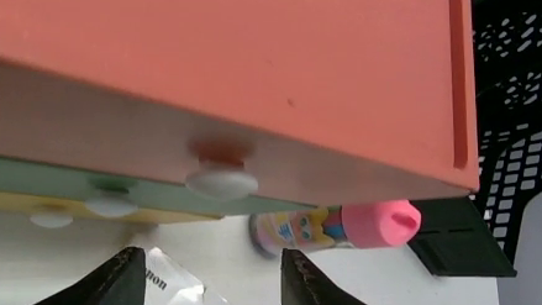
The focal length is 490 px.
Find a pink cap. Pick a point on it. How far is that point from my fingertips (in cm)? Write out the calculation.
Where the fingertips would meet: at (211, 259), depth ≈ 14.9 cm
Pink cap: at (384, 224), depth ≈ 30.9 cm
Ahead = object depth - fingertip depth = 30.9 - 14.9 = 16.0 cm
Right of the fingertips ≈ 10.5 cm
Down from the fingertips ≈ -0.4 cm
Total distance = √(ahead² + right² + down²) = √(16.0² + 10.5² + (-0.4)²) = 19.1 cm
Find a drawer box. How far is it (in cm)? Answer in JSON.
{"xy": [143, 40], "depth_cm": 8.9}
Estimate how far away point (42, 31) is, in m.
0.076
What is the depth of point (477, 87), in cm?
63.7
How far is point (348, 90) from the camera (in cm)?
12.9
